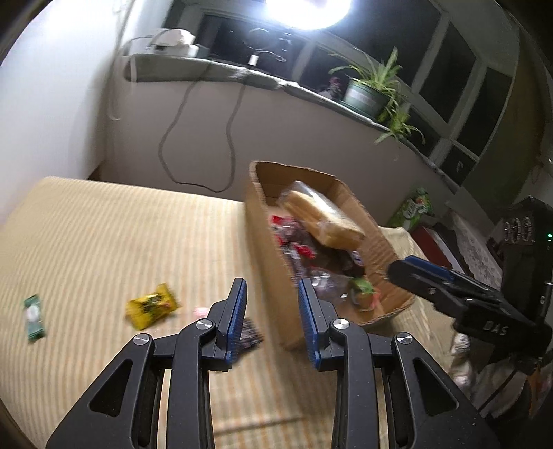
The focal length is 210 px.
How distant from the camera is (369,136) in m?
0.599

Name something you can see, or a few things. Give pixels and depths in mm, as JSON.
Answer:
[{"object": "striped bed", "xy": [103, 225], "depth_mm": 199}, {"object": "yellow packet", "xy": [150, 306], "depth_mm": 158}]

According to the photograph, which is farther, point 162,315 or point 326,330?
point 162,315

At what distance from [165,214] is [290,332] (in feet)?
0.678

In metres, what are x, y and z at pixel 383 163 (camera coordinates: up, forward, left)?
(0.248, 0.685, -0.413)

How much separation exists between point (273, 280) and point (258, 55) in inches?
24.65

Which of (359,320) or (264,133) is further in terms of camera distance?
(264,133)

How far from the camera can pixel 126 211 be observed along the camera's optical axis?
0.228m

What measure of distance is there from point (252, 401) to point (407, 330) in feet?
0.797

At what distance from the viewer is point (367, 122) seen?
56.2cm

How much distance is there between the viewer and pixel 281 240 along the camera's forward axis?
23.8 cm

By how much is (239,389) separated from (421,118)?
201.7 cm

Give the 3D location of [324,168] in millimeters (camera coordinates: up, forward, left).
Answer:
(201, 665, -171)

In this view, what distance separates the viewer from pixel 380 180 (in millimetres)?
740

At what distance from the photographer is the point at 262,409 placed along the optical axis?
0.425 feet

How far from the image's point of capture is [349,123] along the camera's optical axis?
56.3 centimetres

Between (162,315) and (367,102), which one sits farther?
(367,102)

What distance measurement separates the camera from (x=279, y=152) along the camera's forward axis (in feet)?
1.967
